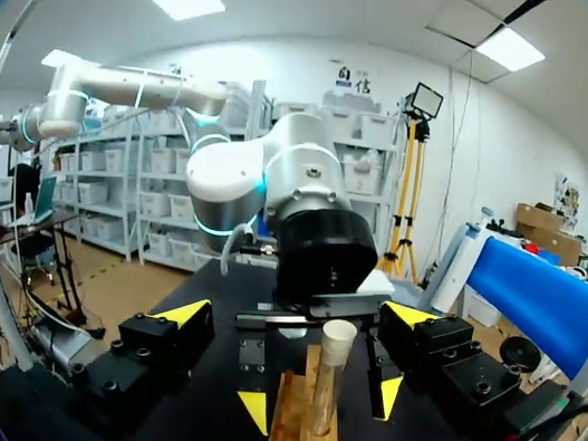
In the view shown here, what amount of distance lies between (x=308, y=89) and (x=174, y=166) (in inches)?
60.14

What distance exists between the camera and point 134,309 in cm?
140.1

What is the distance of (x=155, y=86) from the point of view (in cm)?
42.2

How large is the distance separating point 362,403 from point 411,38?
273.1 cm

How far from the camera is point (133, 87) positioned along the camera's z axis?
0.387 meters

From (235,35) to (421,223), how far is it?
2.978 metres

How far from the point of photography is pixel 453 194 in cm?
217.8

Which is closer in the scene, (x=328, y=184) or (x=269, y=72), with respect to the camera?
(x=328, y=184)

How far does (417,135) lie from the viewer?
1.669m

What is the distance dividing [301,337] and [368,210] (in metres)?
2.015

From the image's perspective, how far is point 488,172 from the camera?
2.074 metres

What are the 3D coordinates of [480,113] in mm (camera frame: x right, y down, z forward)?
(2242, -1304, 1953)

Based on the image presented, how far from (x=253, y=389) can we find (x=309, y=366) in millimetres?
138

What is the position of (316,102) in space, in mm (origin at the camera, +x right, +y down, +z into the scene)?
(221, -1195, 2161)

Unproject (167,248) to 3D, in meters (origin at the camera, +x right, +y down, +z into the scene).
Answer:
(-1.272, 0.278, 2.124)

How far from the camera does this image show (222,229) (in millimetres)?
318

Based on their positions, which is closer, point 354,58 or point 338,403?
point 338,403

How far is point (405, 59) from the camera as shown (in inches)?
76.75

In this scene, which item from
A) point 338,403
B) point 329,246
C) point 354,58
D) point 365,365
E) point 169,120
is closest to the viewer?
point 329,246

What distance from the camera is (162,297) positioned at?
65.08 inches

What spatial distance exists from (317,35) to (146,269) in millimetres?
3071

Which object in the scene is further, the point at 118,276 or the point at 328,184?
the point at 118,276

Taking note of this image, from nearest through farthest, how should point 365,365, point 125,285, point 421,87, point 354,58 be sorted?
point 365,365 < point 421,87 < point 125,285 < point 354,58
